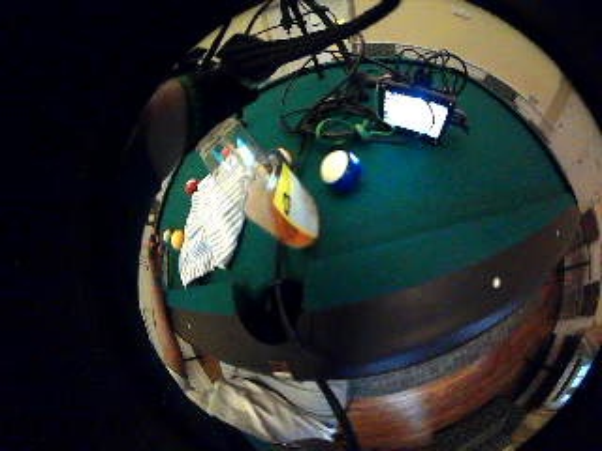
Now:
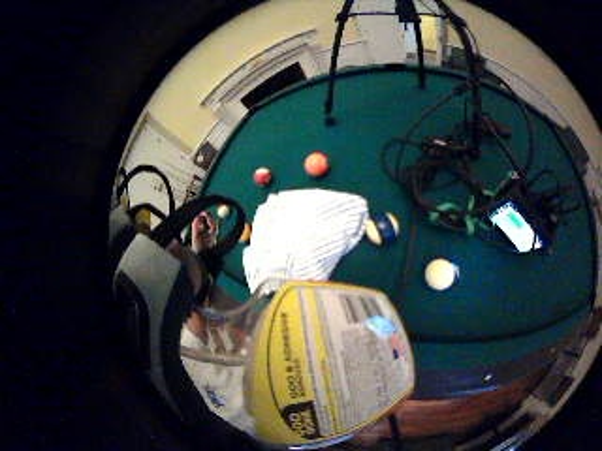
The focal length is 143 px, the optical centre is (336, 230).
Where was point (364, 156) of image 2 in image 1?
[264, 135]
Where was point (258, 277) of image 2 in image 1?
[185, 265]
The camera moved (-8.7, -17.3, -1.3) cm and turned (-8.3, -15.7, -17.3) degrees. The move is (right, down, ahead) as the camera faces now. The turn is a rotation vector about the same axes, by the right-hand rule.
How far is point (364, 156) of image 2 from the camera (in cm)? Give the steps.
Same point in image 1: (264, 135)
Lens distortion: too large to triangulate
Estimated depth: about 32.8 cm
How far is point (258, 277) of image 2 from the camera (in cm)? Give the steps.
Same point in image 1: (185, 265)
Lens distortion: too large to triangulate
Estimated depth: about 32.1 cm
